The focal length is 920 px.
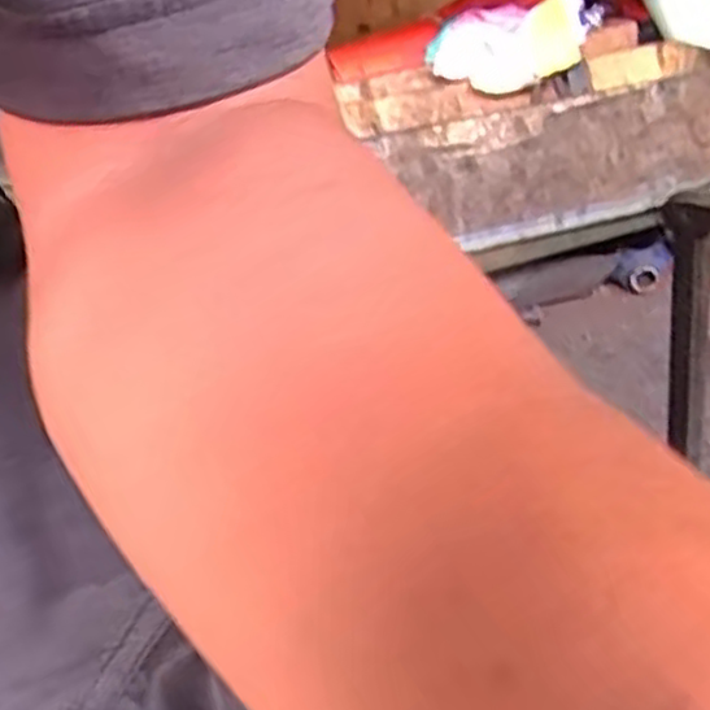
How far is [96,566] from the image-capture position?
21.0 cm

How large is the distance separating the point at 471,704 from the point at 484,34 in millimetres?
1237

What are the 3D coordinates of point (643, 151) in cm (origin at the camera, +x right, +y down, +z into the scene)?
(33.5, -23.6, 108.1)

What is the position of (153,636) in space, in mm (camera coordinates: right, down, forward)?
(-45, 63, 202)

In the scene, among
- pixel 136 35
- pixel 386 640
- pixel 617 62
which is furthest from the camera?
pixel 617 62

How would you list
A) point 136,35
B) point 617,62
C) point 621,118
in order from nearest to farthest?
1. point 136,35
2. point 621,118
3. point 617,62

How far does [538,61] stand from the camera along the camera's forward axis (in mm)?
1186

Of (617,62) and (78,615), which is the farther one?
(617,62)

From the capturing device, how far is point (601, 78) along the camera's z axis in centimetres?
126.5

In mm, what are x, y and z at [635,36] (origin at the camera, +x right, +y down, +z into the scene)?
(379, -428, 1262)

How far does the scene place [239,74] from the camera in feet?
0.637

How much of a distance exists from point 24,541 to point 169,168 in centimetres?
10.0

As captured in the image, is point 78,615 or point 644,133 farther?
point 644,133

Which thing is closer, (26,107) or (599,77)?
(26,107)

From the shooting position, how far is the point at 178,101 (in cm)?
19.1

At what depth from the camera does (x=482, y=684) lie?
0.261 ft

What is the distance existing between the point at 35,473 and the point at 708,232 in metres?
0.283

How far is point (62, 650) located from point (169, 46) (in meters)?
0.138

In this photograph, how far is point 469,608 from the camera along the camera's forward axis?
84 mm

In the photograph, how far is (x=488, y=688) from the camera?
79 mm

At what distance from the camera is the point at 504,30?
1.200 m

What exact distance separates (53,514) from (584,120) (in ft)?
3.172

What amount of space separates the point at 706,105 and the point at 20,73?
39.63 inches
